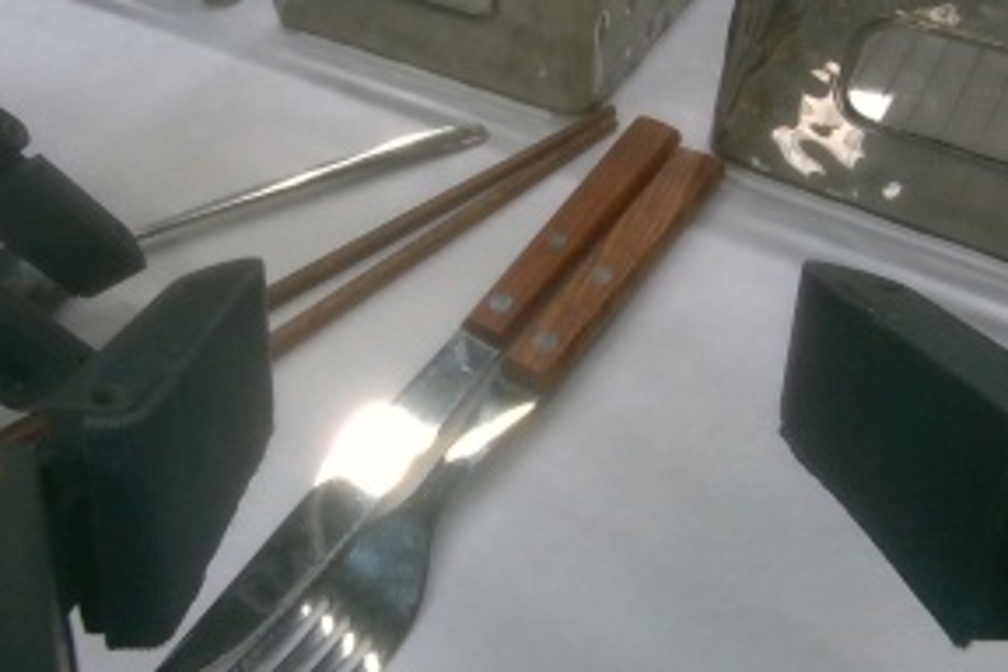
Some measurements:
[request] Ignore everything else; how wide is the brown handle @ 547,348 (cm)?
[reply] Maybe 1.5cm.
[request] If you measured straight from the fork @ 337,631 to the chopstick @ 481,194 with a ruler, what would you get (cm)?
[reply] Roughly 13.3cm.
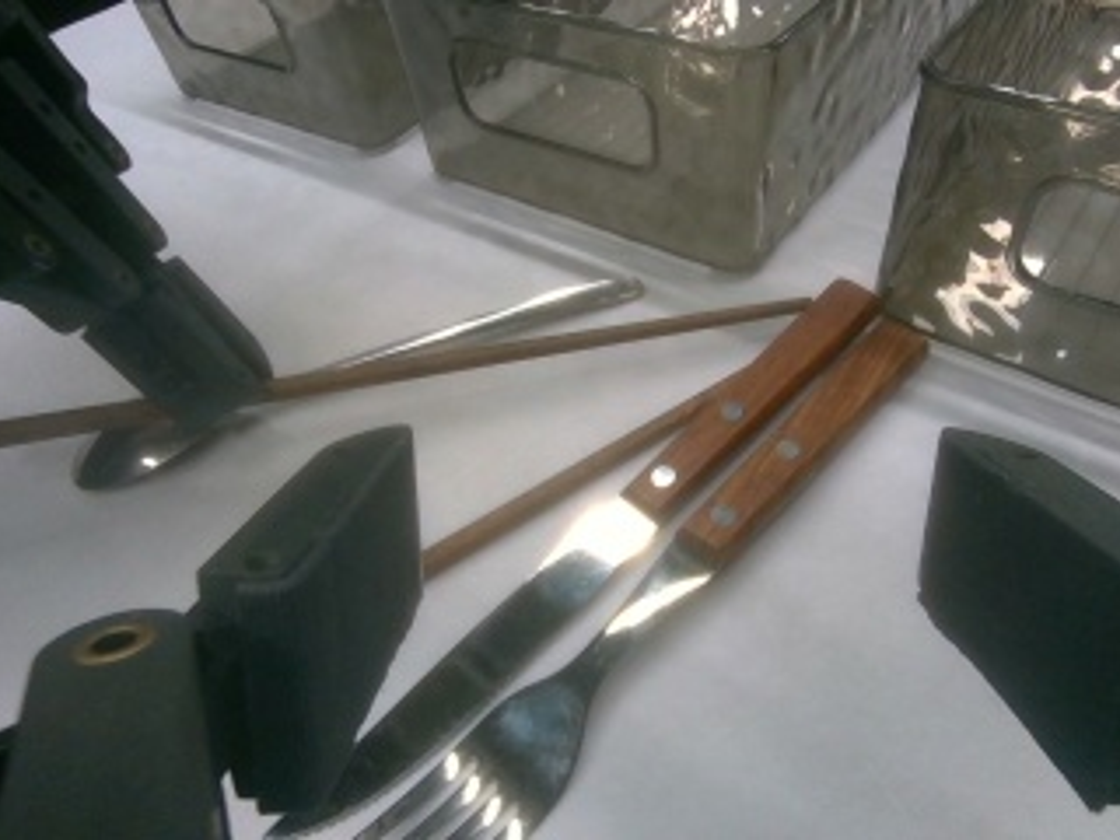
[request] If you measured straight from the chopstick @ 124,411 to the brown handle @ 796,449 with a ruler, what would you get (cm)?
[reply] Roughly 18.4cm.
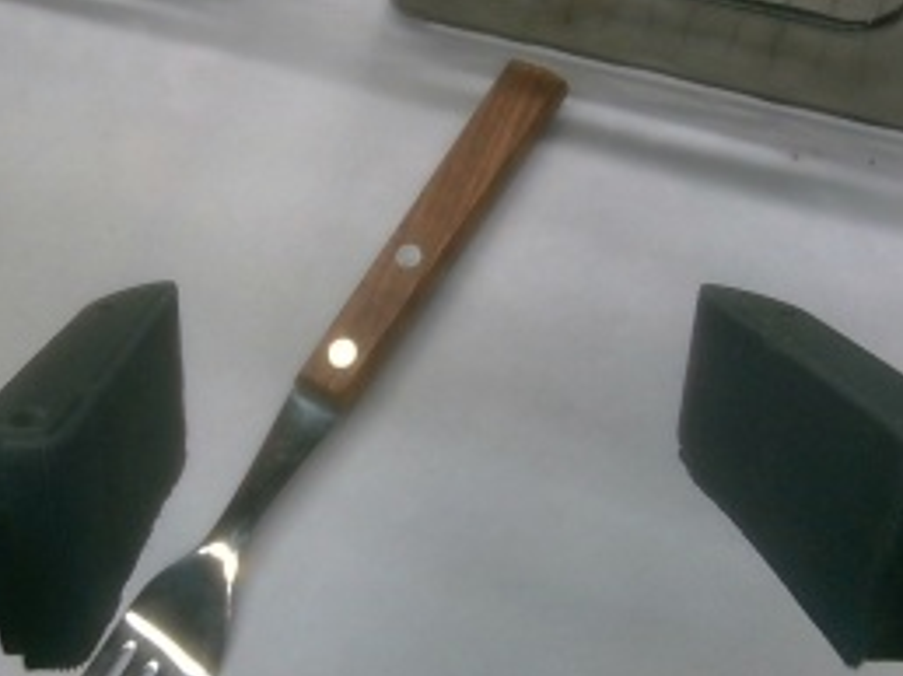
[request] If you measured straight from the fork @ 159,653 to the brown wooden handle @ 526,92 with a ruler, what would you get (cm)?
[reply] Roughly 15.3cm.
